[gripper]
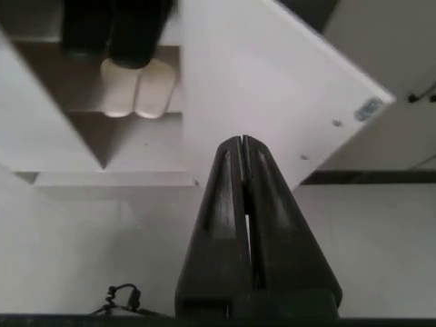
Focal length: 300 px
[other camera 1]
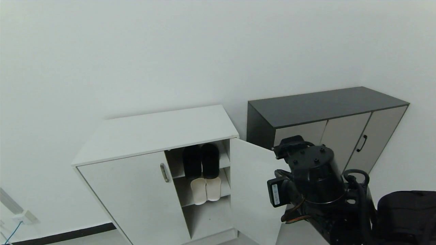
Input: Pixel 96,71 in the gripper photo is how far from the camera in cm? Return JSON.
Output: {"estimate_cm": 72.9}
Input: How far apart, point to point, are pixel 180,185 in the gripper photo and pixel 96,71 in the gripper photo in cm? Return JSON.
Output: {"estimate_cm": 43.4}
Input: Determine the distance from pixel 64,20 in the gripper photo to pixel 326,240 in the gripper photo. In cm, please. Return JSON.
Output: {"estimate_cm": 104.7}
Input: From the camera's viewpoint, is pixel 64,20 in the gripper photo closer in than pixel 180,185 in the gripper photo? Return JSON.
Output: {"estimate": true}
